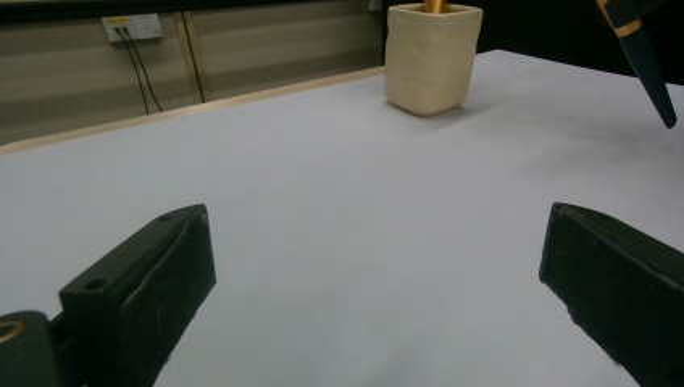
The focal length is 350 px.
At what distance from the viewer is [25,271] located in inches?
8.45

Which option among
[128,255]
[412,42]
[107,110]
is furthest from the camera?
[107,110]

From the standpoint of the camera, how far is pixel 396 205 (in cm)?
26.6

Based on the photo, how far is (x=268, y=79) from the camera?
64.01 inches

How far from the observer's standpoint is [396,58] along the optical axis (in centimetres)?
39.4

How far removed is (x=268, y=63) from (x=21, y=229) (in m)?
1.481

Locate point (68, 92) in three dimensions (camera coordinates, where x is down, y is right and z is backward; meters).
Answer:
(-0.350, -0.947, -1.199)

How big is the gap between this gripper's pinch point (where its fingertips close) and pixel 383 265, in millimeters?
109

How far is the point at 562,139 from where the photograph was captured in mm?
356

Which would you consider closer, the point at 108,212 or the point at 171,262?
the point at 171,262

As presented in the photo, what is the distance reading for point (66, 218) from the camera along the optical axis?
0.841 feet

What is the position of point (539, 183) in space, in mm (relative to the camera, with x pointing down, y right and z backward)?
(-9, 163, -289)

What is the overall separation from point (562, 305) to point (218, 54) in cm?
154.3

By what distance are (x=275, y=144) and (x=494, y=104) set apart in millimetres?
281

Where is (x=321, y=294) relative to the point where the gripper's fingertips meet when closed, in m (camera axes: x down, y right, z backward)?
(0.049, -0.021, -0.085)

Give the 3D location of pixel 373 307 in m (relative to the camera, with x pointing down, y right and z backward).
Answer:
(0.062, 0.017, -0.191)

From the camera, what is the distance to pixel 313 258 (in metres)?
0.221

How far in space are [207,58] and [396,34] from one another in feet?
4.164

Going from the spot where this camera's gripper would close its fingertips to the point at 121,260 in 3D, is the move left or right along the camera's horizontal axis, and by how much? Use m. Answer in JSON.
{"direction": "left", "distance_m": 0.050}

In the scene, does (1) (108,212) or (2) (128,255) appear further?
(1) (108,212)

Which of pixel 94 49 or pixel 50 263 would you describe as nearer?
pixel 50 263

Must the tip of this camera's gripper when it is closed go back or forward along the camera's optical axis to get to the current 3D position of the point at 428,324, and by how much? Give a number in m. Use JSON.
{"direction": "forward", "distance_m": 0.068}

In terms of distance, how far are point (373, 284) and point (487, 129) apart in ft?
0.832

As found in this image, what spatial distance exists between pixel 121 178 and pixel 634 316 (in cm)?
34.3

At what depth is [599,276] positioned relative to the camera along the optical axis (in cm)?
7.5

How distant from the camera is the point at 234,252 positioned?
0.226m

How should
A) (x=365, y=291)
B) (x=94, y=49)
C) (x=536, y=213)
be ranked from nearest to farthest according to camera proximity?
(x=365, y=291) → (x=536, y=213) → (x=94, y=49)
